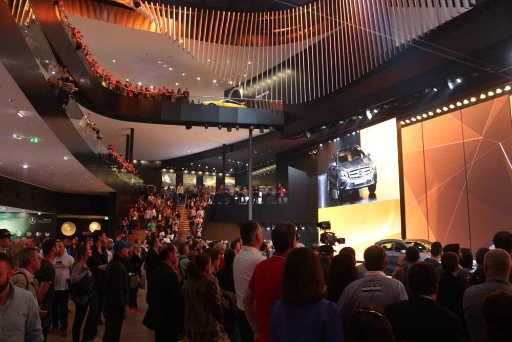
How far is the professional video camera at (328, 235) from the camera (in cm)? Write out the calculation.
Endpoints: (319, 238), (345, 238)
Real span ≈ 30.5 cm
Apparent span = 345 − 319 = 26 px
Focal length ≈ 380 px
Depth = focal length × real span / apparent span = 380 × 30.5 / 26 = 445.8 cm
